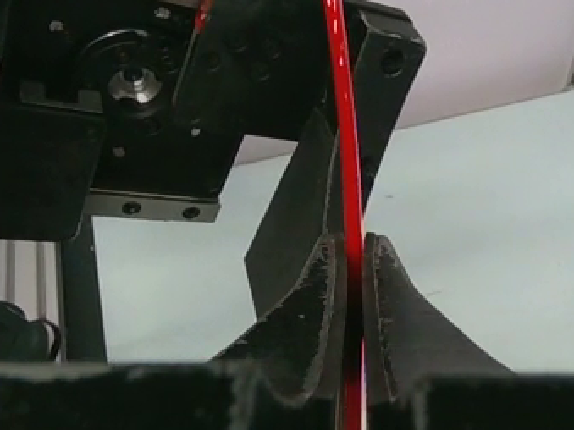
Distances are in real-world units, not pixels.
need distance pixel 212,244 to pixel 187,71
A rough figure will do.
56 cm
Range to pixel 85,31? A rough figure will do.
18 cm
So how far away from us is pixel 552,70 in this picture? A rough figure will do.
92 cm
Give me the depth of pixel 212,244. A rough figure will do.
74 cm
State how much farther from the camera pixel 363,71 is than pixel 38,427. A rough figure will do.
15 cm
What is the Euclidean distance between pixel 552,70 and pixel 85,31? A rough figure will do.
87 cm
